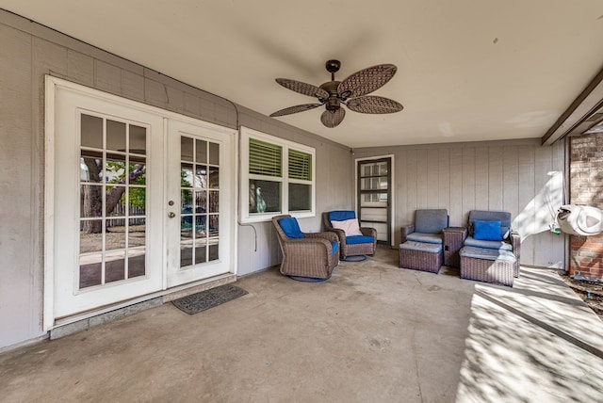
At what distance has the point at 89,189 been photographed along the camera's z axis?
235 cm

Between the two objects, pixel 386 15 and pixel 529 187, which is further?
pixel 529 187

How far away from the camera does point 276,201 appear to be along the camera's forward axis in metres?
4.38

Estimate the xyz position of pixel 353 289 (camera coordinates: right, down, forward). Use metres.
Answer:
(0.67, 1.13, 3.32)

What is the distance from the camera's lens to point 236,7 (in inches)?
69.8

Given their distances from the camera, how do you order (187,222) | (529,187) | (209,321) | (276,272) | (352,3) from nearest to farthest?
1. (352,3)
2. (209,321)
3. (187,222)
4. (276,272)
5. (529,187)

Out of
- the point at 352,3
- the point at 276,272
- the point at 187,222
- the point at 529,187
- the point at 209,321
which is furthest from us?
the point at 529,187

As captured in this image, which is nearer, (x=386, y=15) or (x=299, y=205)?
(x=386, y=15)

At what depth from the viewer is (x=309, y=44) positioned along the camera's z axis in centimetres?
216

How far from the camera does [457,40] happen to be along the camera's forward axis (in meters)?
2.06

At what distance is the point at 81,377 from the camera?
66.1 inches

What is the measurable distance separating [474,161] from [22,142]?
6508 mm

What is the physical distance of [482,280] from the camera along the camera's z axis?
3646 millimetres

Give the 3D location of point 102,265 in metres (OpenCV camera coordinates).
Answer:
(-1.87, 0.60, 2.43)

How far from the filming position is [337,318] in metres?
2.51

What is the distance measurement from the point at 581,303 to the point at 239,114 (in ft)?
15.6

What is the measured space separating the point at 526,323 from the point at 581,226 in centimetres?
238

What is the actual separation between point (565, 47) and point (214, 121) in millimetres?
3492

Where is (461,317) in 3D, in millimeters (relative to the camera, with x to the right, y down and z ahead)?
(1573, 1146, 2553)

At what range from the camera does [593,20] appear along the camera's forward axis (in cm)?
178

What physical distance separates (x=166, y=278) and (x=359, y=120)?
3481 millimetres

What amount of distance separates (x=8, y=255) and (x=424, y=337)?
10.9 ft

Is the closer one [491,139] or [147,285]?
[147,285]
